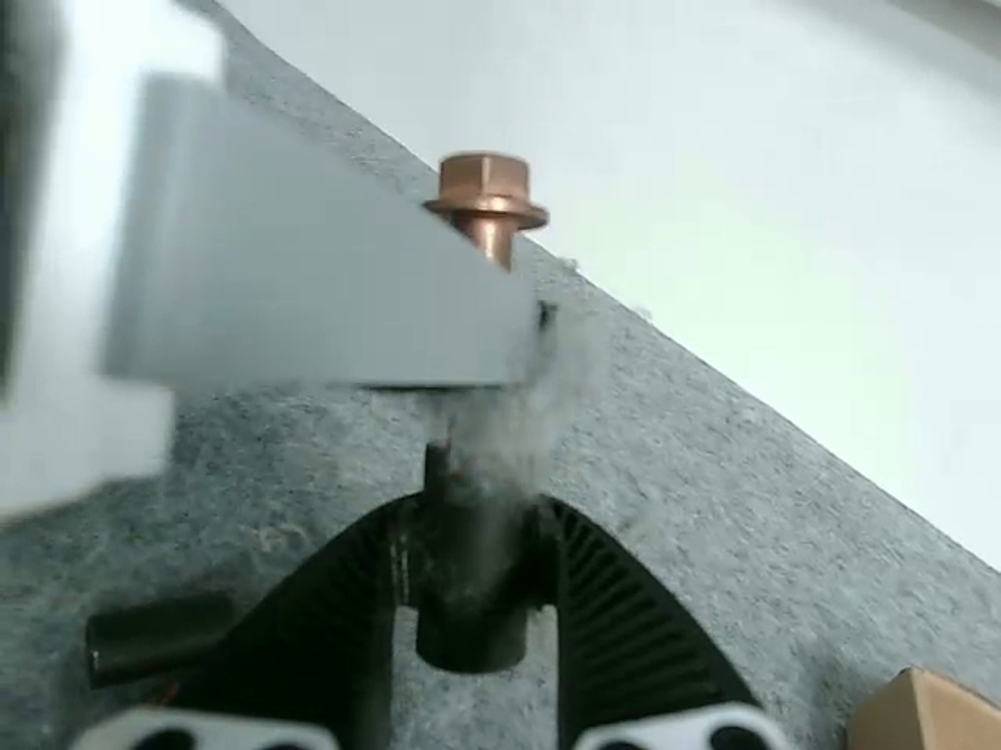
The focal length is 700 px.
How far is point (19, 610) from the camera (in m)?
0.181
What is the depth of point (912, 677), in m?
0.245
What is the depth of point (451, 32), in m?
0.498
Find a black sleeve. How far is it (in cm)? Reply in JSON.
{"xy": [471, 586], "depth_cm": 10.8}
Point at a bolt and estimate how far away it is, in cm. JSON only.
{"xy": [488, 188], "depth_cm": 10.5}
